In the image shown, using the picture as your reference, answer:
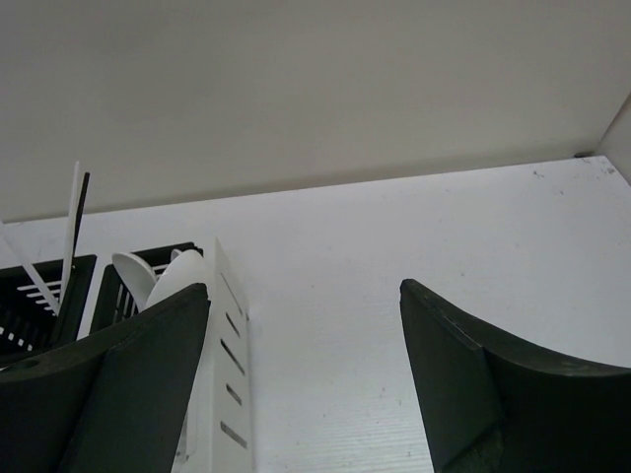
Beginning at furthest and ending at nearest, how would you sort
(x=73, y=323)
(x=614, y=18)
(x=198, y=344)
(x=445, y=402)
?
(x=614, y=18)
(x=73, y=323)
(x=198, y=344)
(x=445, y=402)

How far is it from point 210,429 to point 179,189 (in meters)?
0.382

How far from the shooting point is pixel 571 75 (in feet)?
1.549

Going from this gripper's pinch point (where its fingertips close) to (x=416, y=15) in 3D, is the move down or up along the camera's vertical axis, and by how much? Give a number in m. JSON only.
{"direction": "up", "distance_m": 0.249}

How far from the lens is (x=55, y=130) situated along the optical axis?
17.85 inches

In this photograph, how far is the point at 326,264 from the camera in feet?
1.550

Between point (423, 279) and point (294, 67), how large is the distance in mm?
279

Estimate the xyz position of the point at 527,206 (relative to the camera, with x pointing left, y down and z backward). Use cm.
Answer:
(-27.6, -4.3, -50.7)

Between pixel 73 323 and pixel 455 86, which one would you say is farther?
pixel 455 86

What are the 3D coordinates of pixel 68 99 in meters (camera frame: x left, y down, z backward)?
(0.275, -0.155, -0.426)

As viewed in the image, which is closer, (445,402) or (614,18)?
(445,402)

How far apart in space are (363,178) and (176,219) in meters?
0.270

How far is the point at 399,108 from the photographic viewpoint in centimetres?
48.3

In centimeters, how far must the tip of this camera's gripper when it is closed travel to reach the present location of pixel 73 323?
24.2

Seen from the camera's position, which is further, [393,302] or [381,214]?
[381,214]

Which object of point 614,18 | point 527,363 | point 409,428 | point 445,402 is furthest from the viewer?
point 614,18

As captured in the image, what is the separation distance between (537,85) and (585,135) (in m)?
0.141

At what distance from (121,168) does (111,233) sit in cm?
8.9

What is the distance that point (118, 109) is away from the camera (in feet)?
1.450

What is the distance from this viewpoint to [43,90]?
41.4cm

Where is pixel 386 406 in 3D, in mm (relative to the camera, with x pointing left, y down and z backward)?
(-66, 158, -367)

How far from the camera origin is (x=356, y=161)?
1.783 feet

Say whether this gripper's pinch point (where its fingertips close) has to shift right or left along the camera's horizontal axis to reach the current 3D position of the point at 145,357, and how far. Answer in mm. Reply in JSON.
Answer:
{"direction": "left", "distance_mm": 37}

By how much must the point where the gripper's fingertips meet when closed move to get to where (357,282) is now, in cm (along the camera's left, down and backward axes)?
(-5.2, 3.1, -30.5)

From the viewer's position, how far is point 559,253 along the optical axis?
45.9 centimetres

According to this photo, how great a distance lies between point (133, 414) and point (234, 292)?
29.5 centimetres

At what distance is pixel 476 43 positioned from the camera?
1.400 feet
